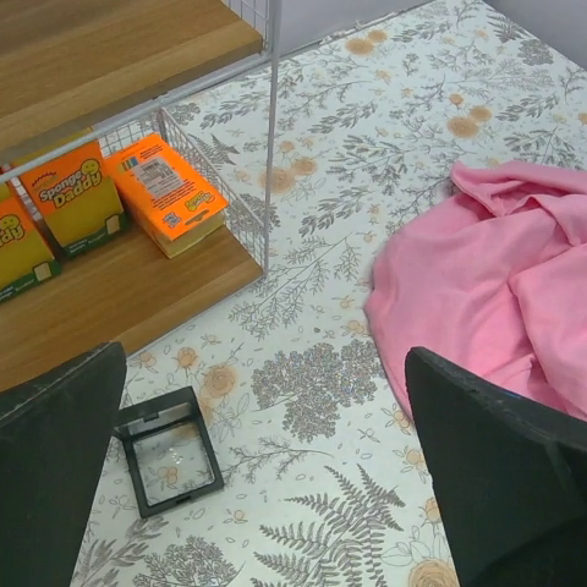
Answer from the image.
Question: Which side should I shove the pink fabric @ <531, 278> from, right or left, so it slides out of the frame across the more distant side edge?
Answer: right

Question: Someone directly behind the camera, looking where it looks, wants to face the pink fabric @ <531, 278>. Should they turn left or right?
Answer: right

